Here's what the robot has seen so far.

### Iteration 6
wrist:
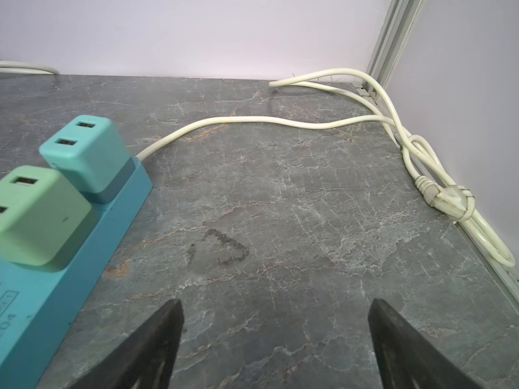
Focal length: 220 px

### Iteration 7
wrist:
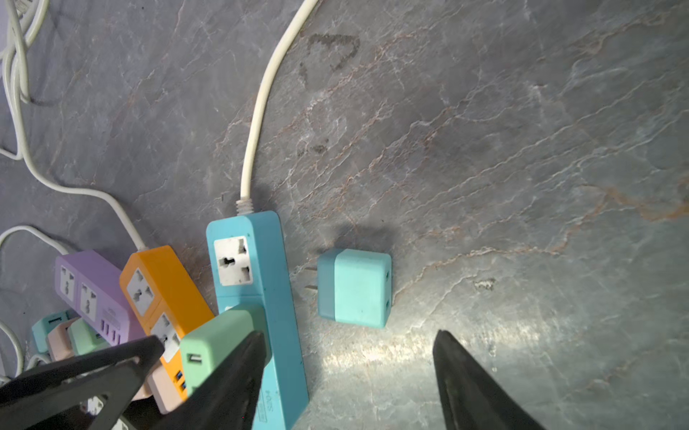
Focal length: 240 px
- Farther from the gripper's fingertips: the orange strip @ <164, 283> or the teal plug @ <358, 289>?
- the orange strip
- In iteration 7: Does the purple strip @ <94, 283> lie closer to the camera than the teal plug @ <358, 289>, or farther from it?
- farther
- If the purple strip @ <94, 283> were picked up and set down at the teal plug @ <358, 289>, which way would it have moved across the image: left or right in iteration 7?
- right
